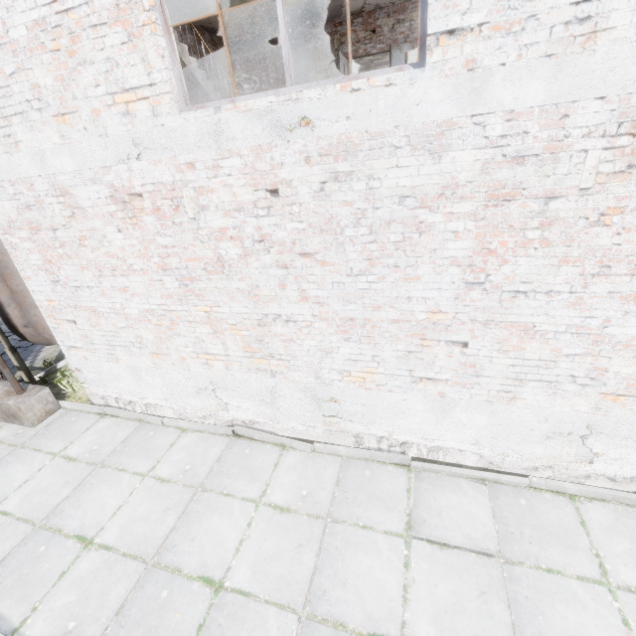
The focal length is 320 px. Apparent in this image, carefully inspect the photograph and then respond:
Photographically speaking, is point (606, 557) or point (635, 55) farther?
point (606, 557)

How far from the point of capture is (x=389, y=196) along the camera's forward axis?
129 inches

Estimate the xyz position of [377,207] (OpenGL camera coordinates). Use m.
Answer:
(0.62, 1.17, -3.36)

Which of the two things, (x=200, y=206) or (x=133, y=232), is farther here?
(x=133, y=232)

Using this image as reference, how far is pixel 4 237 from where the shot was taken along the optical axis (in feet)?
17.1

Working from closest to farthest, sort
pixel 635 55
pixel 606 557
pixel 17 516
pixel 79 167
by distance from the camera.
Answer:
pixel 635 55, pixel 606 557, pixel 79 167, pixel 17 516

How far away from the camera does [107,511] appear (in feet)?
15.1

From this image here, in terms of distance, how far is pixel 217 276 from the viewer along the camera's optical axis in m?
4.36

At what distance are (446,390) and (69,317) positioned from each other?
252 inches

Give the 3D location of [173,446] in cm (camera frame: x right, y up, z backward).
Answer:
(-252, -225, -555)

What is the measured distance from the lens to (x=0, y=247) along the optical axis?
19.5 feet

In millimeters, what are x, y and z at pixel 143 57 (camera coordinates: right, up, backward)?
(-1828, 2735, -3334)

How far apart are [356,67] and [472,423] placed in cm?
1754

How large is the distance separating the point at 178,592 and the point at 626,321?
5614mm

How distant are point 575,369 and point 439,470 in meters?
2.18

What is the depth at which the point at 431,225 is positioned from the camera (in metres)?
3.29

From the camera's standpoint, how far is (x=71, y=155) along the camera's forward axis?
413cm

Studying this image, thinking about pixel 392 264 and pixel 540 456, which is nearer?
pixel 392 264

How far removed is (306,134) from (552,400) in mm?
4120

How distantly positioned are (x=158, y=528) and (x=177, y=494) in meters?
0.47

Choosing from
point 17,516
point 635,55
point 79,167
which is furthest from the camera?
point 17,516

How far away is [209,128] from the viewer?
3479 mm

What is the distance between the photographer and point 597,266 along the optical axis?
3.04m
